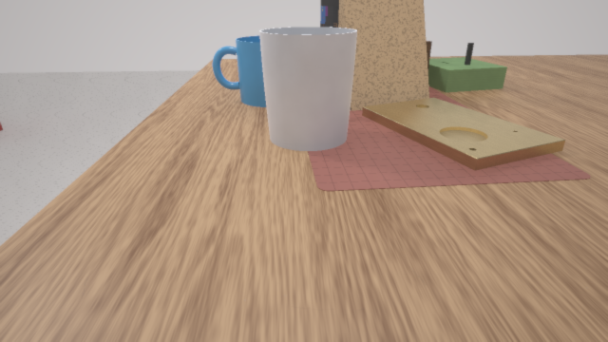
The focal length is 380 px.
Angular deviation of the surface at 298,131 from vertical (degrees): 4
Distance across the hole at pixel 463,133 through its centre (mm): 41
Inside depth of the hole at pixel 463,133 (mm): 3
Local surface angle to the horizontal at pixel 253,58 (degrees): 90
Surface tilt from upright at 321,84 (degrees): 3
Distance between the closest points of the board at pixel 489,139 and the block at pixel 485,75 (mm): 80
